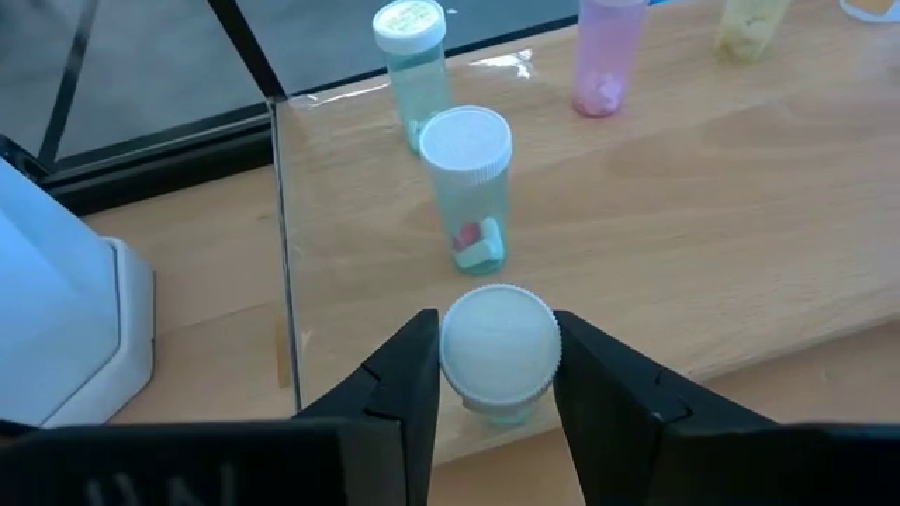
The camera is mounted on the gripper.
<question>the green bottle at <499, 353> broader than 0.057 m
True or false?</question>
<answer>false</answer>
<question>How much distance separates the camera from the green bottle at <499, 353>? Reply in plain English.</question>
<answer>The camera is separated from the green bottle at <499, 353> by 0.097 m.</answer>
